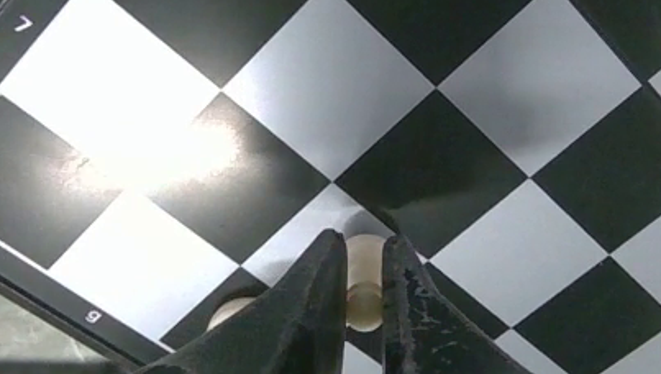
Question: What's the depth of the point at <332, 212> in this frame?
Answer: 6 inches

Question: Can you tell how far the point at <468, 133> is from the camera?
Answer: 6 inches

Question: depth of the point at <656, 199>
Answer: 6 inches

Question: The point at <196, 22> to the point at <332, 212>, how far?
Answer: 2 inches

